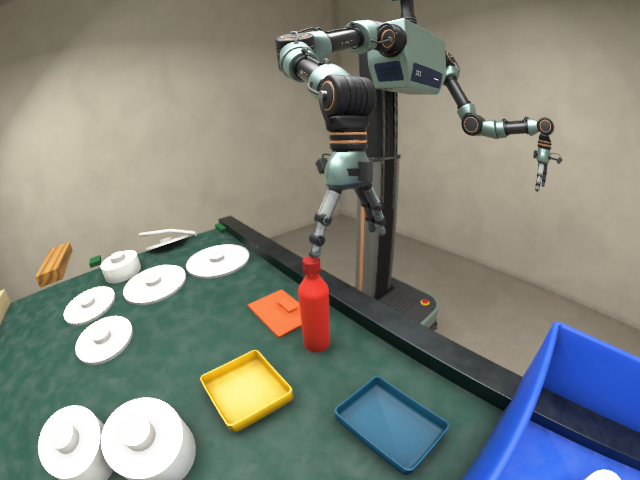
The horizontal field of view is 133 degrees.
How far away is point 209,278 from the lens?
748 millimetres

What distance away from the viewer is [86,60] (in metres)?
1.160

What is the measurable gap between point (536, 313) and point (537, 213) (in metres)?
0.733

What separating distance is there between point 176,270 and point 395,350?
0.671m

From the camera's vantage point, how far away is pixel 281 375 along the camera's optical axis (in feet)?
1.460

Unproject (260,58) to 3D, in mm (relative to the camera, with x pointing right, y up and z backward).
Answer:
(-536, 1634, -2063)

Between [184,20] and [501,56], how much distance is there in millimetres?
2452

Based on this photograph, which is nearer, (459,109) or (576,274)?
(459,109)

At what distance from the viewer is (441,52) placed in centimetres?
84.0

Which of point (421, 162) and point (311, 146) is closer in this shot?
point (421, 162)

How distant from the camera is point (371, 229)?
0.521 m

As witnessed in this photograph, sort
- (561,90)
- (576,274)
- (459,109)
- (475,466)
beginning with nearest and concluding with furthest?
(475,466) < (459,109) < (561,90) < (576,274)

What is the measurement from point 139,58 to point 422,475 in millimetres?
2537

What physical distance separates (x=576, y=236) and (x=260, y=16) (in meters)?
3.170

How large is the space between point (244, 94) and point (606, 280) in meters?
3.295

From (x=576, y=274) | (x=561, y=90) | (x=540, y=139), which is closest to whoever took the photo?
(x=540, y=139)

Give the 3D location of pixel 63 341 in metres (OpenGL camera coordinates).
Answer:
(-0.663, -0.262, -0.454)

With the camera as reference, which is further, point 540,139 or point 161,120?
point 161,120

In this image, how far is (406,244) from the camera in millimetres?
2507

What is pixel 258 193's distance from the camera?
2.527 m

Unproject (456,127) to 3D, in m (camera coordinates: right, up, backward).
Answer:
(1.106, 0.912, -1.912)

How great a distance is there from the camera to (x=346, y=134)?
383mm

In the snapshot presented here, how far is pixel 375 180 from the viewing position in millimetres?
1095
